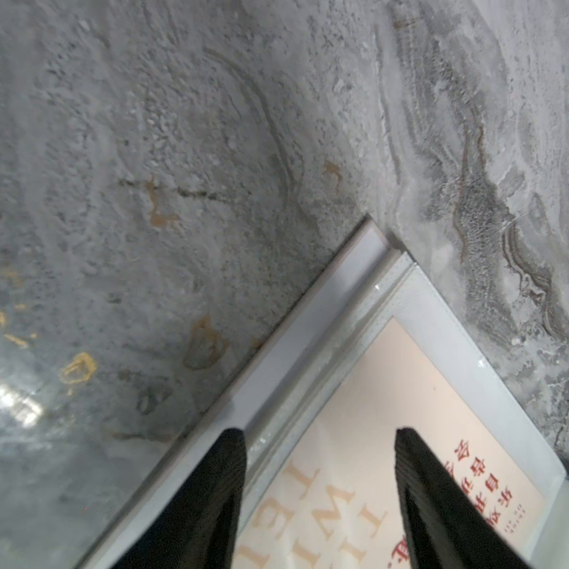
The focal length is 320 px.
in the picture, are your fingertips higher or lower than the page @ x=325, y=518 higher
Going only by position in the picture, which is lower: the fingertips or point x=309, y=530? point x=309, y=530
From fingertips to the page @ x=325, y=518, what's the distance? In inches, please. 1.5 in
